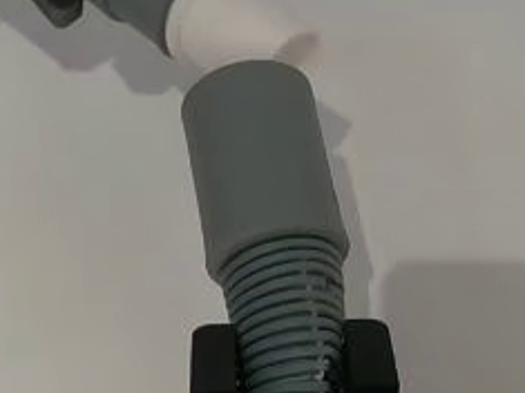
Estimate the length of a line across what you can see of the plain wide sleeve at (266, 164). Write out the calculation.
Actual size ≈ 2.7 cm
Edge pixels: (195, 180), (325, 151)
Size in pixels = √((325 − 195)² + (180 − 151)²) = 133 px
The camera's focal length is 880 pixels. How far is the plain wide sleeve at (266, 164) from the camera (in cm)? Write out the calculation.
Distance from the camera = focal length × actual size ÷ size in pixels = 880 × 2.7 ÷ 133 = 17.9 cm
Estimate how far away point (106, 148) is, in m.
0.297
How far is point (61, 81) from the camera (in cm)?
31.6
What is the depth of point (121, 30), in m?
0.324
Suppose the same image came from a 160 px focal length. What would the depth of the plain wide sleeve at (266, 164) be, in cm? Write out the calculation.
Distance from the camera = focal length × actual size ÷ size in pixels = 160 × 2.7 ÷ 133 = 3.2 cm
